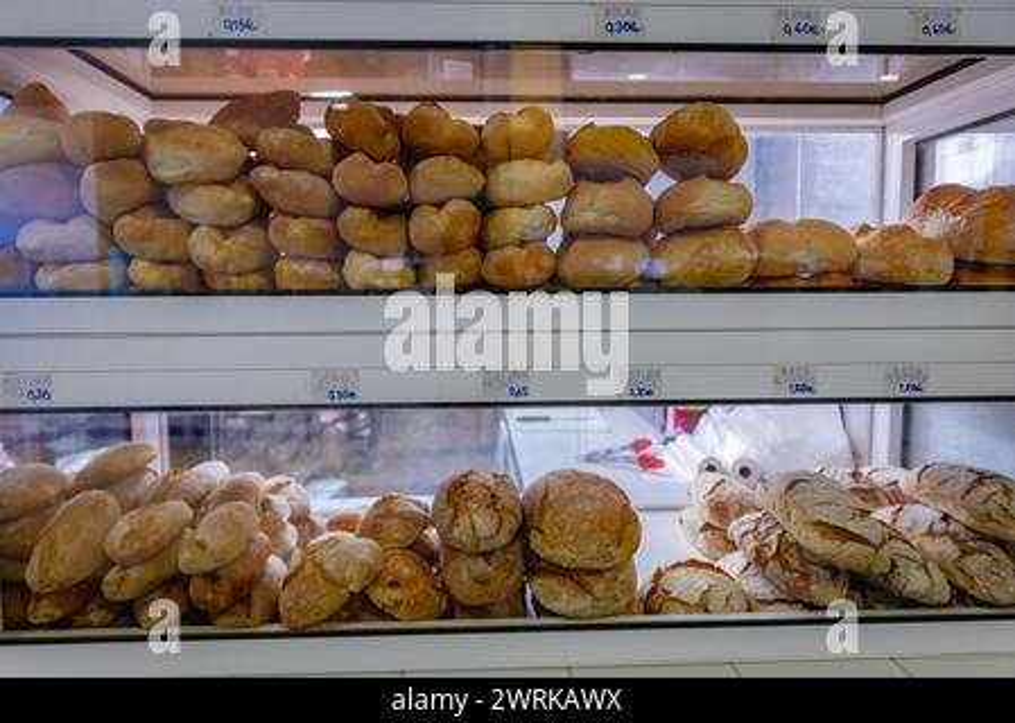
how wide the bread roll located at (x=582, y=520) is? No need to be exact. roughly 16 centimetres
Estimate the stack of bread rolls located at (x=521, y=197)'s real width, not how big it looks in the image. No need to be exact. roughly 10 centimetres
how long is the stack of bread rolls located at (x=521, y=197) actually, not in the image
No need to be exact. roughly 23 centimetres
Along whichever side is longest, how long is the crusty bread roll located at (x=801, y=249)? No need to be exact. roughly 13 centimetres
